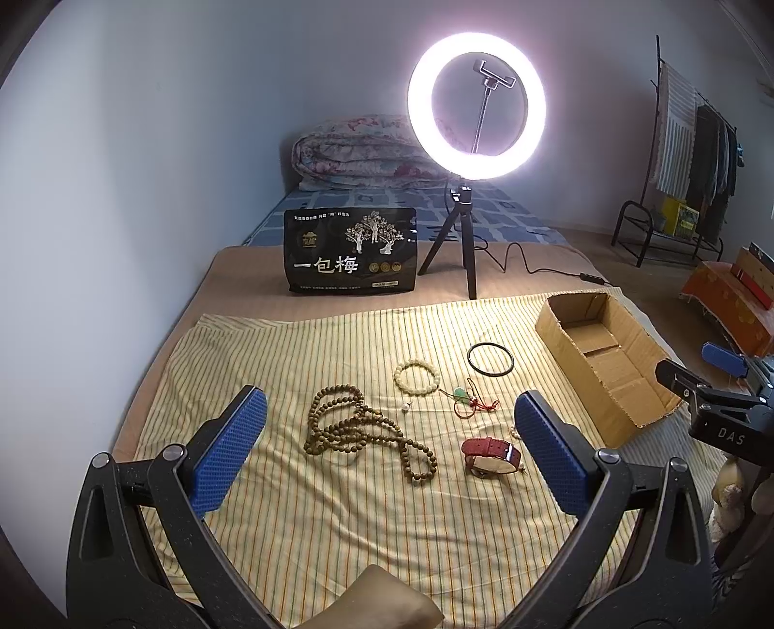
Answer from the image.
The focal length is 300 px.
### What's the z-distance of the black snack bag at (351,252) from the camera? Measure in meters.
0.51 m

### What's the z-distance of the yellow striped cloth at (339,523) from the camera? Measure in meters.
0.23 m

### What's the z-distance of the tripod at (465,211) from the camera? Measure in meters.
0.50 m

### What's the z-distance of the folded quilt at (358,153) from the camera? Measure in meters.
1.12 m

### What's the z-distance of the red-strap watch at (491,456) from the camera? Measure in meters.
0.24 m

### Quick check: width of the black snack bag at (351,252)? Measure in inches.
6 in

